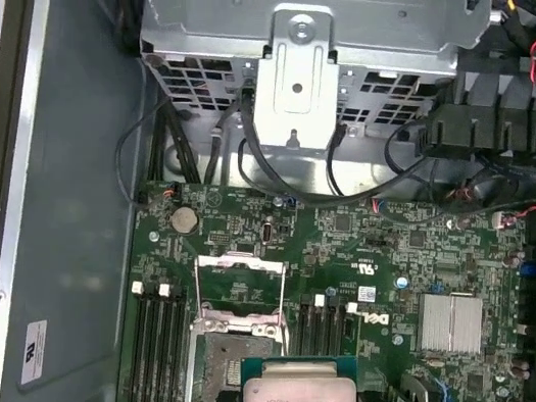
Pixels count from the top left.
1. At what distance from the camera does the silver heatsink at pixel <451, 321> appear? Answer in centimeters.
30.1 centimeters
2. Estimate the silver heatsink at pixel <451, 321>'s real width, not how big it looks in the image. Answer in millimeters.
46 millimeters
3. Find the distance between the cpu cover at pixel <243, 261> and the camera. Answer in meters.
0.312 meters
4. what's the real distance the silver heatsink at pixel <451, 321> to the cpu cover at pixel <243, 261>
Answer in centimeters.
16.3 centimeters
